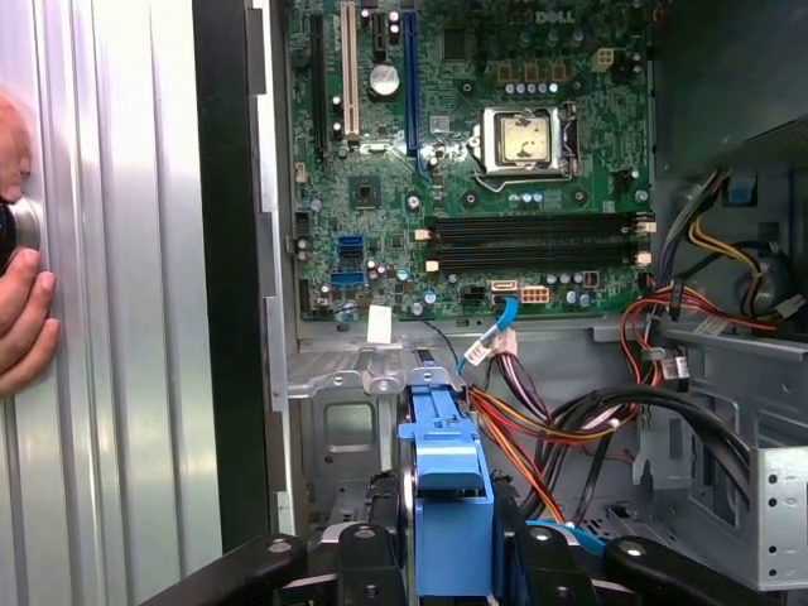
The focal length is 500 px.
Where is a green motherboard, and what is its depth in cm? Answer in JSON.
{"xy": [470, 133], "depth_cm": 34.4}
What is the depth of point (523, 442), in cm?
34.4
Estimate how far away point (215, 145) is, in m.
0.184
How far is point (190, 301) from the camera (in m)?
0.361
